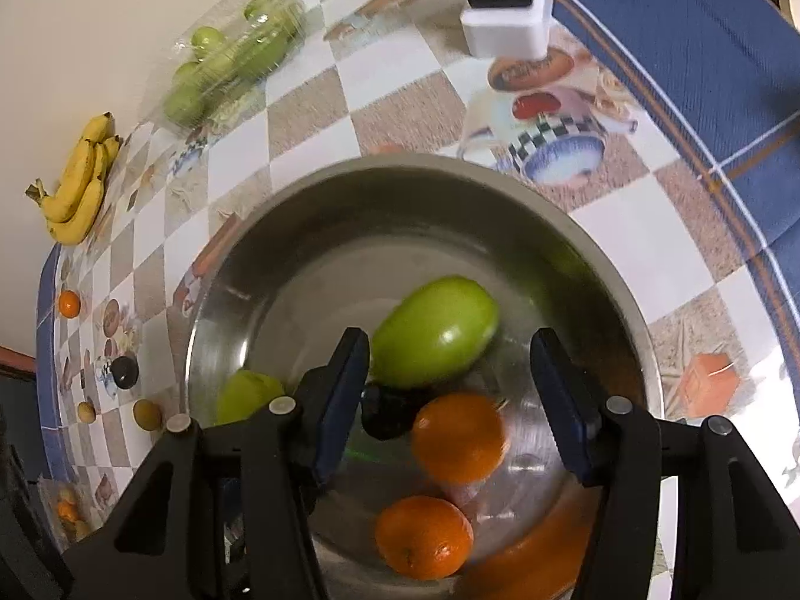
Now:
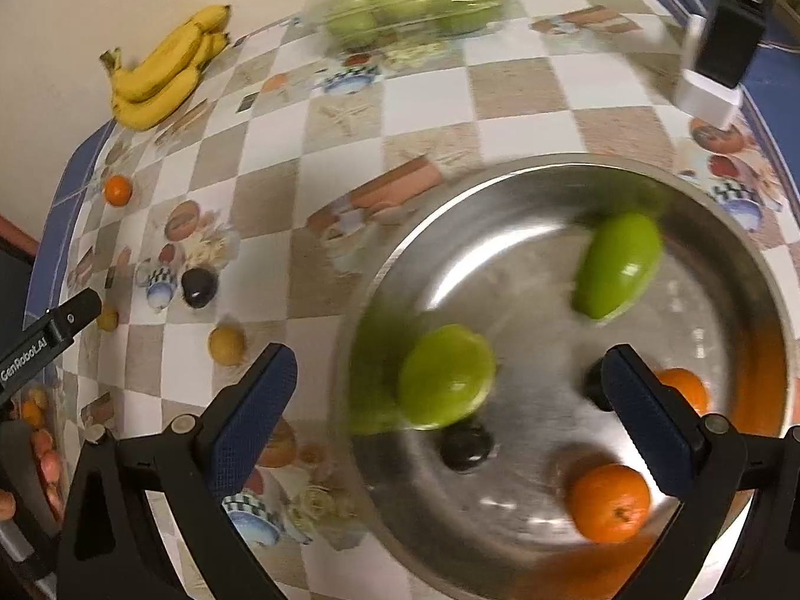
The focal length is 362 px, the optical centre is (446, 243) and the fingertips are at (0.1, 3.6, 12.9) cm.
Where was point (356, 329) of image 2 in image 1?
[186, 389]
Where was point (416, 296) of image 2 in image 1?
[231, 350]
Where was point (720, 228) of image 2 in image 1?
[495, 198]
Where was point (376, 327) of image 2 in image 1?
[203, 385]
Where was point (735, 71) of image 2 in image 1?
out of view
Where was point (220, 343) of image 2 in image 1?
[140, 414]
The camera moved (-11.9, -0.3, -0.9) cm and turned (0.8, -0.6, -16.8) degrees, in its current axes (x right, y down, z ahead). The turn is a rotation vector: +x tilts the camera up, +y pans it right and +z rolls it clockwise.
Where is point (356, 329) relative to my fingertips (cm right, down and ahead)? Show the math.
In image 1: (186, 389)
Lens distortion: too large to triangulate
Estimated depth ≈ 16.3 cm
Right of the camera ≈ -4.3 cm
Down from the camera ≈ 4.0 cm
Offset = (right, down, depth) - fingertips = (-4.3, 4.0, 16.3) - (0.1, 3.6, 12.9) = (-4.4, 0.4, 3.4) cm
If I closed now, would that point be between the fingertips? no
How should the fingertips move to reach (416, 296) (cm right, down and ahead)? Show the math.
In image 1: (231, 350)
Lens distortion: too large to triangulate
Estimated depth ≈ 18.6 cm
Right of the camera = (x - centre x) · depth / focal length = (416 - 446) · 18.6 / 362 = -1.5 cm
Down from the camera = (y - centre y) · depth / focal length = (296 - 243) · 18.6 / 362 = 2.7 cm
Offset = (right, down, depth) - fingertips = (-1.5, 2.7, 18.6) - (0.1, 3.6, 12.9) = (-1.6, -0.9, 5.7) cm
If I closed now, would that point be between the fingertips? no
